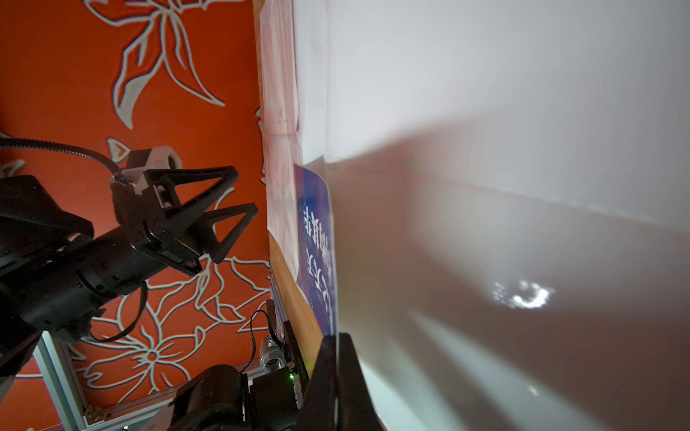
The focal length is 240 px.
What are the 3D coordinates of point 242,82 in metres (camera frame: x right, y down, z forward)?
(-0.193, -0.244, 0.492)

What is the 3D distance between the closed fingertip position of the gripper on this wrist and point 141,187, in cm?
25.6

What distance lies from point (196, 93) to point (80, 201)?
280mm

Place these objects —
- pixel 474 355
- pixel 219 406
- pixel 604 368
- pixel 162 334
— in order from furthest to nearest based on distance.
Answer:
pixel 162 334, pixel 219 406, pixel 474 355, pixel 604 368

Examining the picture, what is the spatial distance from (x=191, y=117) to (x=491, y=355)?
1.853ft

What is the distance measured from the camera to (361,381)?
7.0cm

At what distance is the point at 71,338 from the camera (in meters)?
0.236

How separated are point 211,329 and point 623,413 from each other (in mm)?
706

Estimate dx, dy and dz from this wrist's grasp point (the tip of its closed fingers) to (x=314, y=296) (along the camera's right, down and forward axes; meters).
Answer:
(-0.013, -0.007, 0.037)

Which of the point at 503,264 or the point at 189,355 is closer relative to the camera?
the point at 503,264

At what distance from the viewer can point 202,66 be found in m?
0.461

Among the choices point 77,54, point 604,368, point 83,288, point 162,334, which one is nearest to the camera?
point 604,368

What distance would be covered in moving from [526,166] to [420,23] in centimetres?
4.3

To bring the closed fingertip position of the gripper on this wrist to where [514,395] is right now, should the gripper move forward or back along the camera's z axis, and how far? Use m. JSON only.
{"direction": "back", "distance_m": 0.034}

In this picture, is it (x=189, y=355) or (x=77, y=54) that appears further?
(x=189, y=355)

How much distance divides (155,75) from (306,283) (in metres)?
0.503

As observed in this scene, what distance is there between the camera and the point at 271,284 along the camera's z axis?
0.608m

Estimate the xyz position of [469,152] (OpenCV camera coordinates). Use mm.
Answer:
(31, -13, 57)

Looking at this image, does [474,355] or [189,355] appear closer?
[474,355]

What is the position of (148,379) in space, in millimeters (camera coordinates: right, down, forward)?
(-445, 371, 569)

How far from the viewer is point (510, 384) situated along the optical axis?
2.45 inches

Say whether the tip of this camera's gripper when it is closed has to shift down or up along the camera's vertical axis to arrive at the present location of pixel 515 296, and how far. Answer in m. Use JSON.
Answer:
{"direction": "up", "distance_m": 0.031}

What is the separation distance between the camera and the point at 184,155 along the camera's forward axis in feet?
1.595

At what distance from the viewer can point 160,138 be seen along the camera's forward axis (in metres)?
0.464

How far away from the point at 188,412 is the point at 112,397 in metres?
0.474

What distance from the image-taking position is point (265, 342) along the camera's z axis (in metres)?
0.497

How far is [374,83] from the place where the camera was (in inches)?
3.17
